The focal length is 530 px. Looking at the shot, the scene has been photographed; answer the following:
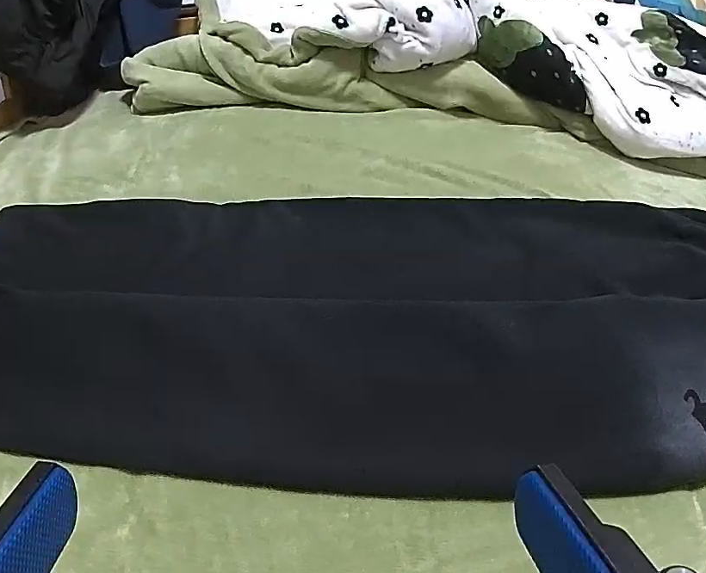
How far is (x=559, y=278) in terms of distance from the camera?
0.476 meters

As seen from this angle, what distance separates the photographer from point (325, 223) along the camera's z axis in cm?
52.5

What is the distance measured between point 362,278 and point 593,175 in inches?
16.56

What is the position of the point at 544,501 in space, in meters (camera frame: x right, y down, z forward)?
(0.041, 0.043, 0.098)

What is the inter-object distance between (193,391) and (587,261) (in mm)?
388

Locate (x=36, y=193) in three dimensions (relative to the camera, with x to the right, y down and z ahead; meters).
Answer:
(-0.405, -0.127, 0.592)

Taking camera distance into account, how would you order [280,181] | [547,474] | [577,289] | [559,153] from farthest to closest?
[559,153]
[280,181]
[577,289]
[547,474]

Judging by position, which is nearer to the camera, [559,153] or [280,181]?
[280,181]

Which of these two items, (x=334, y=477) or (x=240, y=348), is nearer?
(x=334, y=477)

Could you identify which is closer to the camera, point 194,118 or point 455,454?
point 455,454

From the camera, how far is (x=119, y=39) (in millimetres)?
882

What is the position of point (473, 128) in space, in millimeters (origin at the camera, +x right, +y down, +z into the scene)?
(188, -241, 773)

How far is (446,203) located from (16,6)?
2.337 feet

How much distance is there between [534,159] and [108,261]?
0.559 metres

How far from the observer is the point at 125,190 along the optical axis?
595 mm

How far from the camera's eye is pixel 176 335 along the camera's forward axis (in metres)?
0.365

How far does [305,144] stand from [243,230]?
0.781 ft

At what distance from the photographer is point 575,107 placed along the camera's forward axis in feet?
2.499

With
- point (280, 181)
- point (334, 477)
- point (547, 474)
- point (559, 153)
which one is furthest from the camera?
point (559, 153)

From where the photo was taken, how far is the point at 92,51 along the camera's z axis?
81.5 centimetres

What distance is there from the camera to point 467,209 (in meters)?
0.555

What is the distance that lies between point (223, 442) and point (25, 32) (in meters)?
0.753

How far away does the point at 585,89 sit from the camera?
74.1cm
